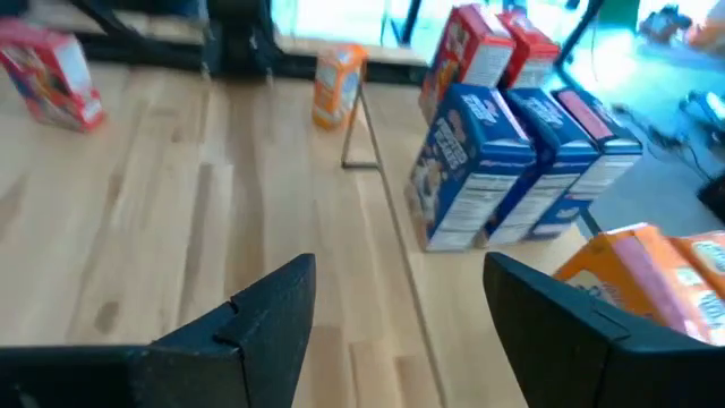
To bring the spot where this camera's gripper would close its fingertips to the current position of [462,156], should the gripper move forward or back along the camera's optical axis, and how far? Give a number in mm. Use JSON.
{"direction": "forward", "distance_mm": 142}

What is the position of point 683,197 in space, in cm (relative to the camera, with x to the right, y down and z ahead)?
(192.6, -4.3, 222.1)

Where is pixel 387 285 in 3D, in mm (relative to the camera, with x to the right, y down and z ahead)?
(24, 100, 460)

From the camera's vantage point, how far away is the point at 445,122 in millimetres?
277

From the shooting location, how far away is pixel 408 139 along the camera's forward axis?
1.355 feet

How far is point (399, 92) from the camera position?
1.549 ft

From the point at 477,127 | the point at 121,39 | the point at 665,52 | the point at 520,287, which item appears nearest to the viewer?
the point at 520,287

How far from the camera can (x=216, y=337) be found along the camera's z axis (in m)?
0.061

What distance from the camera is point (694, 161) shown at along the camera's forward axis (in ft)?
8.296

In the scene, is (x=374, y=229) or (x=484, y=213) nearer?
(x=484, y=213)

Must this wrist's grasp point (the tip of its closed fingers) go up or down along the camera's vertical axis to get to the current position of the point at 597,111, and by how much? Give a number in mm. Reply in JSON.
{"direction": "up", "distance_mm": 91}

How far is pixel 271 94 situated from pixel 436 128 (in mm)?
448

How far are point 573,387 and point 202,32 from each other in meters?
0.807

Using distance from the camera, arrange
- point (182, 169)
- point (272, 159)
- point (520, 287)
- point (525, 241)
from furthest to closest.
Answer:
point (272, 159) → point (182, 169) → point (525, 241) → point (520, 287)

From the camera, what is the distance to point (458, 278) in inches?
12.14

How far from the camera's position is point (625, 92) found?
2.990 metres

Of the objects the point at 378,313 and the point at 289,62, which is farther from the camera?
the point at 289,62

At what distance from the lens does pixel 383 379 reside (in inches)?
15.24

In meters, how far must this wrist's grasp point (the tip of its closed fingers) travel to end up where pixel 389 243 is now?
0.394

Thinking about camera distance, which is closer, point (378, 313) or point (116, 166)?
point (378, 313)

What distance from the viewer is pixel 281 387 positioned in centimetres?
7.8

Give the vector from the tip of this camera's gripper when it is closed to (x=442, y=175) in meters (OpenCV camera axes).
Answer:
(0.046, -0.041, 0.171)

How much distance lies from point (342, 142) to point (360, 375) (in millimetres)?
366

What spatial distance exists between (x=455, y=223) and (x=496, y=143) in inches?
3.05

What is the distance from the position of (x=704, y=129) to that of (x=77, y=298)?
393.0 centimetres

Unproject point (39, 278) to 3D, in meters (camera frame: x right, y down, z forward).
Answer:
(-0.341, 0.076, 0.376)

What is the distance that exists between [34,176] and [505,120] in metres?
0.546
